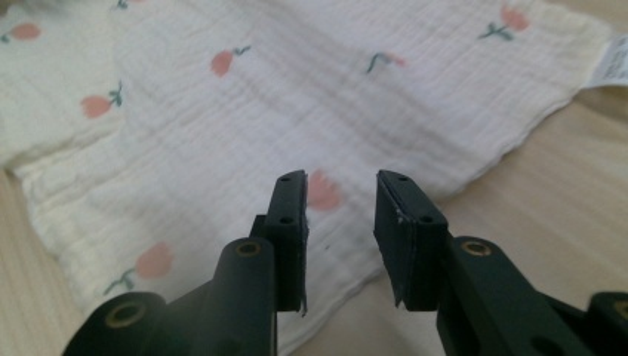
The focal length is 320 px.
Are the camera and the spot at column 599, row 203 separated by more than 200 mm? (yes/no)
No
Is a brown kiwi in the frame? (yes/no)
No
